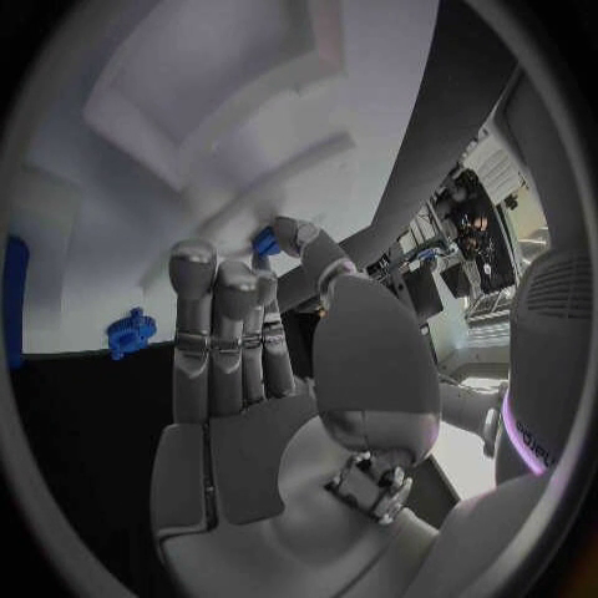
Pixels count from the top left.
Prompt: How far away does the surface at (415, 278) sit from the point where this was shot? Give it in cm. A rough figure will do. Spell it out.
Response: ninety-seven centimetres

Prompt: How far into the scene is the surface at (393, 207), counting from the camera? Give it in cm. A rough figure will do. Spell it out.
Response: twenty-one centimetres

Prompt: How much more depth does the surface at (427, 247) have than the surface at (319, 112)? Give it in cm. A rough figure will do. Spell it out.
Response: seventy-four centimetres

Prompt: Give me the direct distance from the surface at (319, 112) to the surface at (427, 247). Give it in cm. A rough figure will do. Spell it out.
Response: one hundred nine centimetres

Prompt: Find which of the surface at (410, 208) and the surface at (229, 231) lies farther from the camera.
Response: the surface at (410, 208)

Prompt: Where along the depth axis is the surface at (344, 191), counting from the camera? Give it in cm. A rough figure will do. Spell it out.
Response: twelve centimetres

